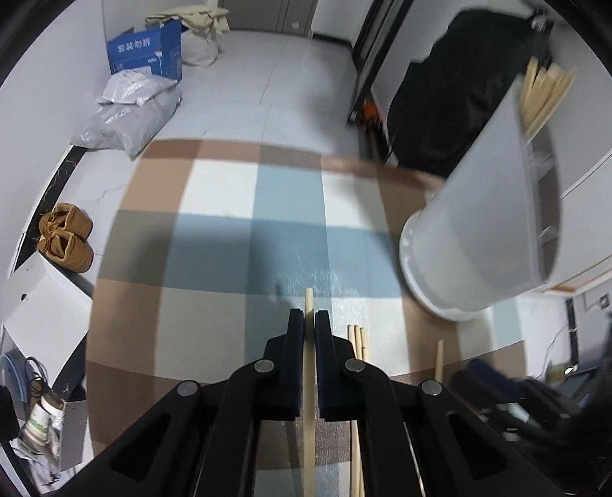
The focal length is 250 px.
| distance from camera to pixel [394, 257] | 21.3 centimetres |
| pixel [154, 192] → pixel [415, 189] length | 27.5 centimetres |
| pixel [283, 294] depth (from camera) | 17.5 centimetres |
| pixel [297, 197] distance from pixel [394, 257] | 10.3 centimetres |
